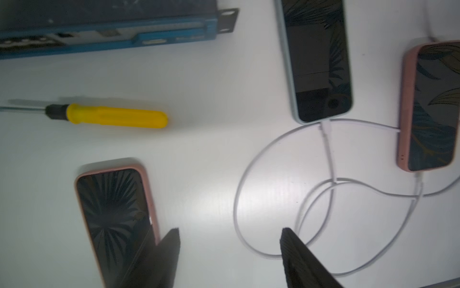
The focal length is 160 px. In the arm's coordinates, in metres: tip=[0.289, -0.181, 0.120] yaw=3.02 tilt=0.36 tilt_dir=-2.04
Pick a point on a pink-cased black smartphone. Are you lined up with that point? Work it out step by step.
Pink-cased black smartphone: at (114, 195)
Spot straight below the gripper: (218, 174)
Gap right in the picture ≈ -0.118 m
Gap up in the picture ≈ -0.015 m
Picture right, in the arm's axes = (cos(yaw), sin(yaw)) = (cos(3.02), sin(3.02)) = (-0.993, 0.121)
Picture up, in the arm's axes = (-sin(yaw), cos(yaw)) = (-0.121, -0.993)
Move = gap right × picture right + gap up × picture up = -0.118 × (-0.993, 0.121) + (-0.015) × (-0.121, -0.993) = (0.119, 0.001) m
Goal = tip + move = (0.289, -0.181) + (0.119, 0.001) = (0.408, -0.180) m
Length of the move = √(0.119² + 0.001²) = 0.119 m
Lined up (within 0.02 m)? 0.119 ≥ 0.02, so no
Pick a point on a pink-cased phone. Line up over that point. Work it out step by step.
Pink-cased phone: at (412, 69)
Spot straight below the gripper: (218, 174)
Gap right in the picture ≈ 0.235 m
Gap up in the picture ≈ 0.120 m
Picture right, in the arm's axes = (cos(yaw), sin(yaw)) = (cos(3.02), sin(3.02)) = (-0.993, 0.121)
Picture up, in the arm's axes = (-sin(yaw), cos(yaw)) = (-0.121, -0.993)
Move = gap right × picture right + gap up × picture up = 0.235 × (-0.993, 0.121) + 0.120 × (-0.121, -0.993) = (-0.248, -0.091) m
Goal = tip + move = (0.289, -0.181) + (-0.248, -0.091) = (0.041, -0.272) m
Length of the move = √((-0.248)² + (-0.091)²) = 0.264 m
Lined up already (within 0.02 m)? 0.264 ≥ 0.02, so no
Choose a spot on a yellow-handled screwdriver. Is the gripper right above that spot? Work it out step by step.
Yellow-handled screwdriver: at (75, 113)
Spot straight below the gripper: (218, 174)
Gap right in the picture ≈ -0.141 m
Gap up in the picture ≈ 0.069 m
Picture right, in the arm's axes = (cos(yaw), sin(yaw)) = (cos(3.02), sin(3.02)) = (-0.993, 0.121)
Picture up, in the arm's axes = (-sin(yaw), cos(yaw)) = (-0.121, -0.993)
Move = gap right × picture right + gap up × picture up = -0.141 × (-0.993, 0.121) + 0.069 × (-0.121, -0.993) = (0.132, -0.086) m
Goal = tip + move = (0.289, -0.181) + (0.132, -0.086) = (0.421, -0.267) m
Length of the move = √(0.132² + (-0.086)²) = 0.158 m
Lined up (within 0.02 m)? 0.158 ≥ 0.02, so no
